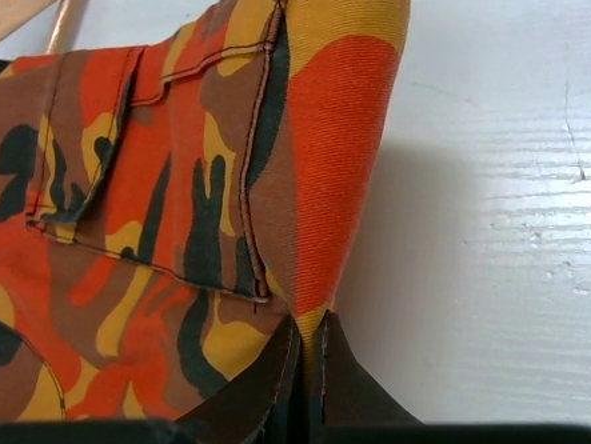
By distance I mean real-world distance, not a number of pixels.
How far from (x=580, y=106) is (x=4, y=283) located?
28.9 cm

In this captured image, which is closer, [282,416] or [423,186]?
[282,416]

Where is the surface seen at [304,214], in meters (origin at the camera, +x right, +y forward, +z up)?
(0.003, 0.136, 0.002)

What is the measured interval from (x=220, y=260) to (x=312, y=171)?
5.0 centimetres

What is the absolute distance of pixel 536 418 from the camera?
0.176 metres

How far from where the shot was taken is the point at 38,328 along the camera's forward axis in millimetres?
269

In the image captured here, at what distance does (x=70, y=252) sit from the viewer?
0.887 ft

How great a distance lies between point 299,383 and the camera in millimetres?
98

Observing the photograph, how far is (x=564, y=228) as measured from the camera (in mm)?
186

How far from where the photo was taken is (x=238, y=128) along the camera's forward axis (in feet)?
0.540

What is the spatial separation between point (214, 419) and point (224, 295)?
0.345ft

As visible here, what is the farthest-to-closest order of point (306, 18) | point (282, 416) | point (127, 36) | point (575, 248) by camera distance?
point (127, 36)
point (575, 248)
point (306, 18)
point (282, 416)

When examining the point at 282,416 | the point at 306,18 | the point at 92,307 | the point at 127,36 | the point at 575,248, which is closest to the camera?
the point at 282,416

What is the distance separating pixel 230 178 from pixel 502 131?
11.1 centimetres

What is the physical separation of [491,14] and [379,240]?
0.105 meters

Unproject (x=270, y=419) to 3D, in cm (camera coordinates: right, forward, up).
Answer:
(-0.4, 7.6, -2.9)

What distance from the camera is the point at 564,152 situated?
192 mm

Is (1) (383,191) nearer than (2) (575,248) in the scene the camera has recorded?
No

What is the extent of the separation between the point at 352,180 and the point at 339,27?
40 millimetres

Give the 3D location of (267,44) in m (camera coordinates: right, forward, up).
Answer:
(-0.008, 0.157, 0.051)

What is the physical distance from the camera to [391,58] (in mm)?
142

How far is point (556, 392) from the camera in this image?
175 millimetres

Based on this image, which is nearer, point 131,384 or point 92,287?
point 131,384
